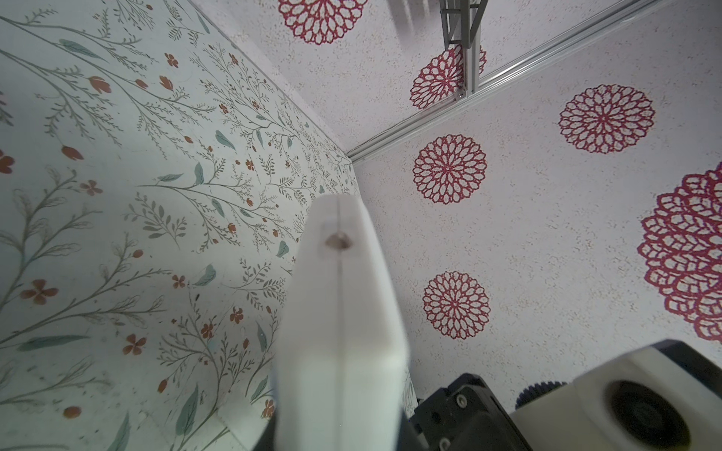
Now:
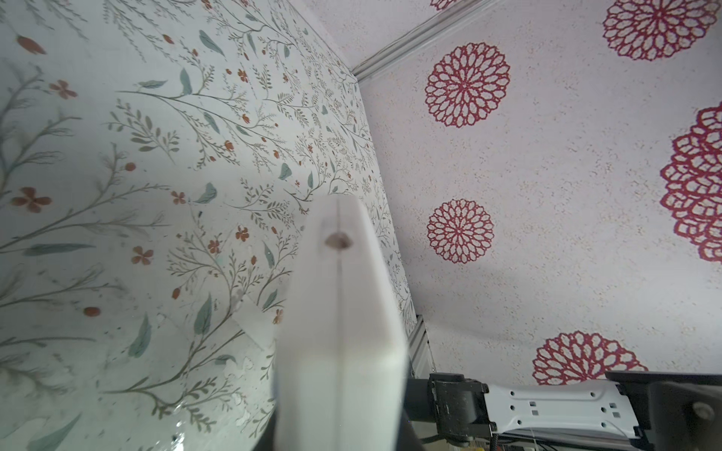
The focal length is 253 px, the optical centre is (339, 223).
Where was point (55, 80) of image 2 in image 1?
[86, 180]
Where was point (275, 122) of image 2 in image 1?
[276, 203]
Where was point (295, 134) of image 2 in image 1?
[294, 213]
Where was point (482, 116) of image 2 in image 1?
[466, 195]
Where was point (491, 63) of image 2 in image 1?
[469, 151]
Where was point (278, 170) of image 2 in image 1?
[276, 248]
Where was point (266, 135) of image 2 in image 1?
[267, 215]
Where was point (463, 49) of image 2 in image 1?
[443, 139]
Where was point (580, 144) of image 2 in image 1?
[558, 222]
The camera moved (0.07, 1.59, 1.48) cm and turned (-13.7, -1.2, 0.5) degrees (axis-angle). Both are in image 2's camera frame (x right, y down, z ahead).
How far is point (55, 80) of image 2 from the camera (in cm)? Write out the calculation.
In image 1: (86, 180)
Lens distortion: small, but non-square pixels can throw off triangulation
Depth ≈ 16.7 cm
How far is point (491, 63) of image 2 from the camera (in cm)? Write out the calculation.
In image 1: (469, 151)
Lens distortion: small, but non-square pixels can throw off triangulation
Depth ≈ 65.8 cm
